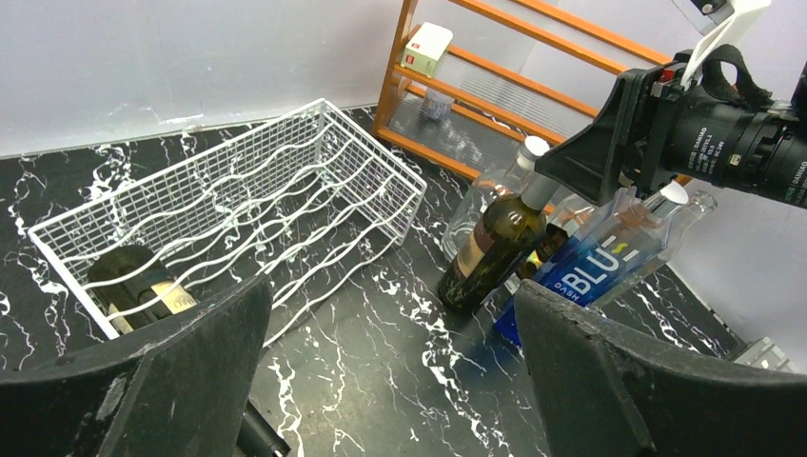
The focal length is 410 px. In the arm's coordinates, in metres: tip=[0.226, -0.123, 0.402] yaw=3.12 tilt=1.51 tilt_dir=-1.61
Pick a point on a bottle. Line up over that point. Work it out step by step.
Bottle: at (497, 183)
Spot straight below the gripper: (302, 451)
Offset right in the picture ≈ 0.203 m
Offset up in the picture ≈ 0.300 m
Picture right, in the arm's axes = (cos(yaw), sin(yaw)) = (cos(3.12), sin(3.12)) = (-1.000, 0.022)
Picture up, in the arm's axes = (-sin(yaw), cos(yaw)) = (-0.022, -1.000)
Move = offset right * picture right + offset up * picture up = 0.203 * (-1.000, 0.022) + 0.300 * (-0.022, -1.000) = (-0.210, -0.296) m
Goal = tip + move = (0.226, -0.123) + (-0.210, -0.296) = (0.016, -0.419) m
Length of the move = sqrt((-0.210)^2 + (-0.296)^2) = 0.363 m
Lined up before the move (within 0.02 m)? 0.363 >= 0.02, so no
